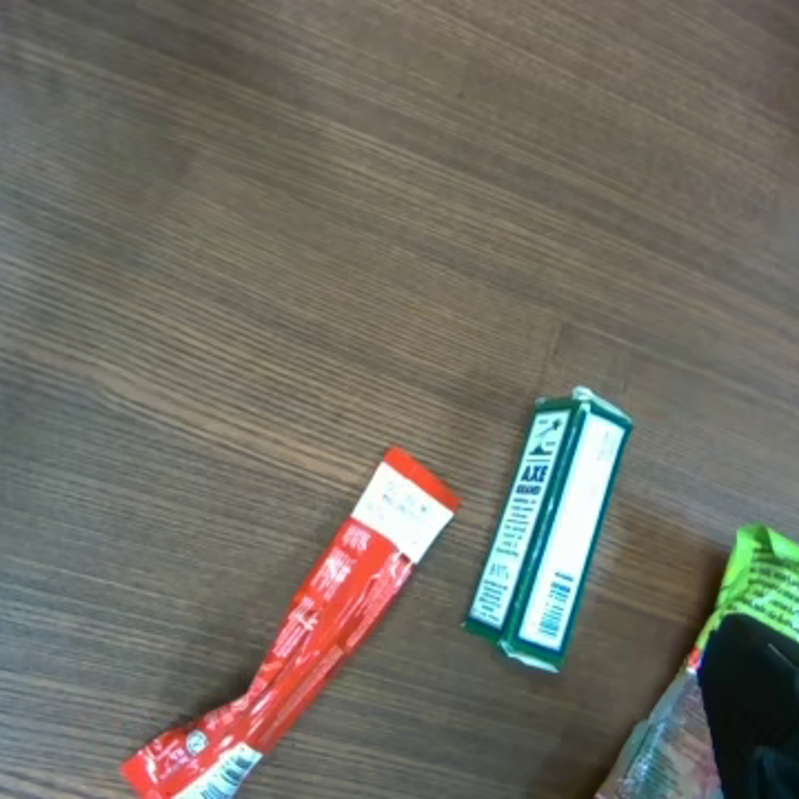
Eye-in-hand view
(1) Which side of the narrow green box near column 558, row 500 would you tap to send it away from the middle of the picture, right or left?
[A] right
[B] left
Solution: [B]
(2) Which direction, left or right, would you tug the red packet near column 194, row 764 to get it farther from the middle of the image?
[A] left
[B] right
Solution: [A]
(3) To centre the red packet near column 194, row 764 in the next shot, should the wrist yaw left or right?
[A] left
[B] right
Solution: [A]
